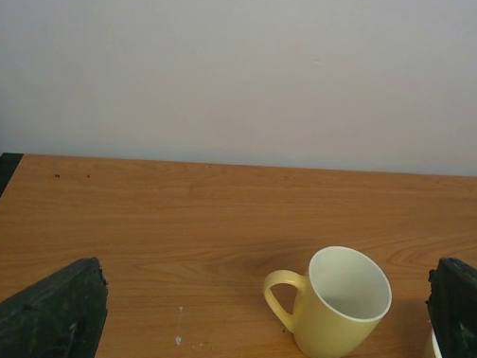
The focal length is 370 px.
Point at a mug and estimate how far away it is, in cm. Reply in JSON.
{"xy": [344, 294], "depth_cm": 38.7}
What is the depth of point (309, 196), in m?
0.592
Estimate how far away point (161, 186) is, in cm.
54.1
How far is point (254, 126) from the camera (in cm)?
59.4
